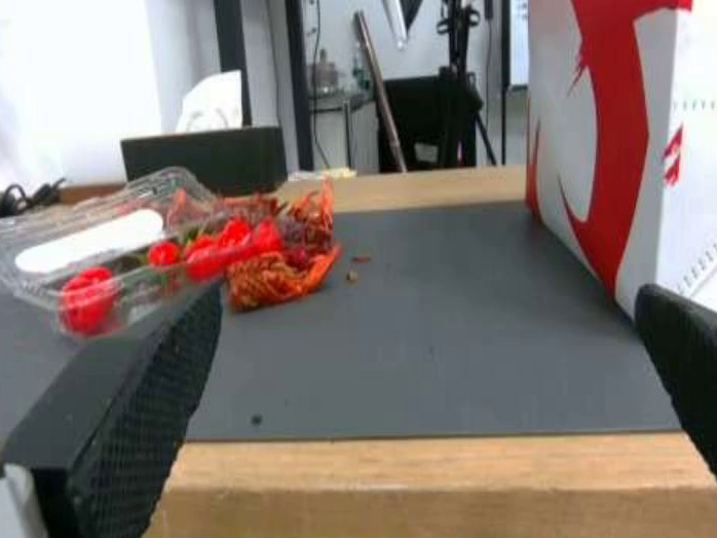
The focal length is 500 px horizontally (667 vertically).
farther from lens, the surface at <631, 263> or the surface at <416, 72> = The surface at <416, 72>.
closer: the surface at <379, 39> or the surface at <632, 475> = The surface at <632, 475>.
further back: the surface at <355, 33> or the surface at <395, 409> = The surface at <355, 33>.
the surface at <631, 263> distance from the surface at <170, 189> = 0.472 m.
the surface at <170, 189> z distance from camera = 0.566 m.
